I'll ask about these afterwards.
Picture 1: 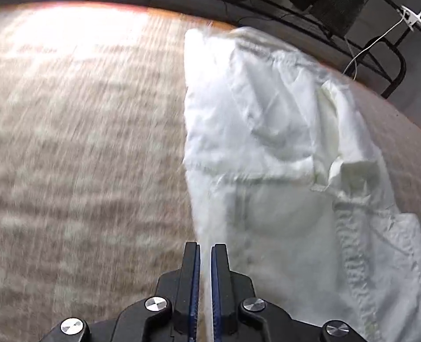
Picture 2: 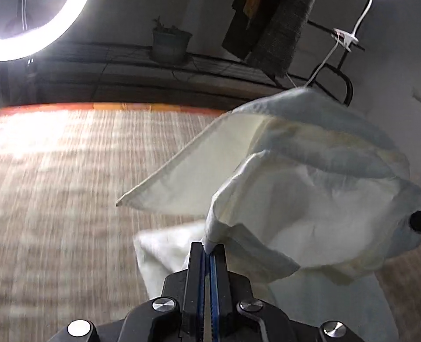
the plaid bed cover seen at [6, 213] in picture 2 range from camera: 0.227 metres
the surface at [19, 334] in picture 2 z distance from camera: 0.146 metres
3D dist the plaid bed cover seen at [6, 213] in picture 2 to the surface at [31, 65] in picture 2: 0.297 metres
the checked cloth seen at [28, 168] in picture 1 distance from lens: 0.166 metres
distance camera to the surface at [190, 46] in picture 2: 1.298 metres
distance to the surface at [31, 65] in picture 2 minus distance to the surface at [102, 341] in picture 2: 0.316 metres
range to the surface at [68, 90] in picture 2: 1.010 metres
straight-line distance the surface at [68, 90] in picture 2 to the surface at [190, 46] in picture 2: 0.653 metres
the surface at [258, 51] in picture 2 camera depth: 0.831 metres
